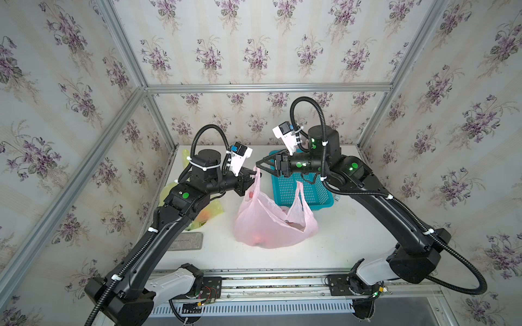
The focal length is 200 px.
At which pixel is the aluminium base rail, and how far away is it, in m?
(280, 285), 0.756 m
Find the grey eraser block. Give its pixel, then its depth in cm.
(183, 241), 82.0 cm
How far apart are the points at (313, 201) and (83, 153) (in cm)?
92.3
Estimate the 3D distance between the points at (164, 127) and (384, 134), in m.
1.209
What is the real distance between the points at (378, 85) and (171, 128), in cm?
111.4
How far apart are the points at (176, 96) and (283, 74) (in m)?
0.545
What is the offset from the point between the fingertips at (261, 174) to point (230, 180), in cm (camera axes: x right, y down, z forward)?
-8.8, 1.3, -9.1
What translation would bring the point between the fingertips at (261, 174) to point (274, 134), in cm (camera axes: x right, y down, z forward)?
3.5, -11.6, -9.8
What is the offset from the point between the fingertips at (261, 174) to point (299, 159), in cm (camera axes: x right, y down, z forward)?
10.1, -4.7, -11.3
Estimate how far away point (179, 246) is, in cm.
80.7
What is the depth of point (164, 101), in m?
1.017
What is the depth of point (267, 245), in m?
0.814
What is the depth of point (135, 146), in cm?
91.1
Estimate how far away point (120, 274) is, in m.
0.371
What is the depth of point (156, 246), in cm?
40.9
